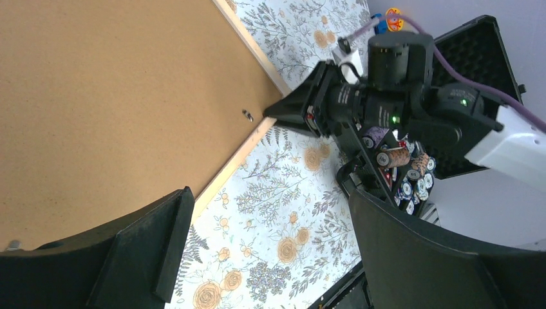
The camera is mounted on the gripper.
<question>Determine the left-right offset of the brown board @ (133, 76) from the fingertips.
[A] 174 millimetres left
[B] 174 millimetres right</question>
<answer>A</answer>
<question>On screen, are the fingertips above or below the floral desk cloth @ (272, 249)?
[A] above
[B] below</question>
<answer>A</answer>
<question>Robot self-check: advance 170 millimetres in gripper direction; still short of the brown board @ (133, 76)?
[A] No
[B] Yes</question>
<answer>B</answer>
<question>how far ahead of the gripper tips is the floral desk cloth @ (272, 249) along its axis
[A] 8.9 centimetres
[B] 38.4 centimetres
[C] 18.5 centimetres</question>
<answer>A</answer>
